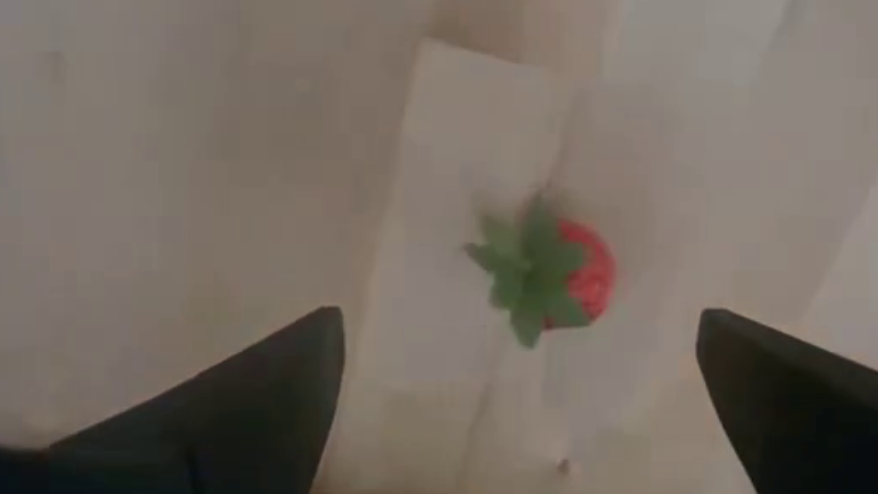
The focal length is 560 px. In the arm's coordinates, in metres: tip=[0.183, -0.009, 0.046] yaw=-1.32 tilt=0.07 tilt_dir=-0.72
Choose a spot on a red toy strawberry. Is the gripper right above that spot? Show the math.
Red toy strawberry: pixel (545, 257)
Going straight down, the gripper lands at: (484, 246)
Offset right in the image ≈ 0.016 m
Offset up in the image ≈ 0.002 m
Image right, in the arm's axes = (cos(yaw), sin(yaw)) = (cos(-1.32), sin(-1.32)) = (0.248, -0.969)
Image up, in the arm's axes = (-sin(yaw), cos(yaw)) = (0.969, 0.248)
Move = offset right × image right + offset up × image up = 0.016 × (0.248, -0.969) + 0.002 × (0.969, 0.248) = (0.006, -0.015) m
Target = tip + move = (0.183, -0.009) + (0.006, -0.015) = (0.189, -0.024) m
Length of the move = √(0.006² + (-0.015)²) = 0.016 m
Lined up (within 0.02 m)? 0.016 < 0.02, so yes
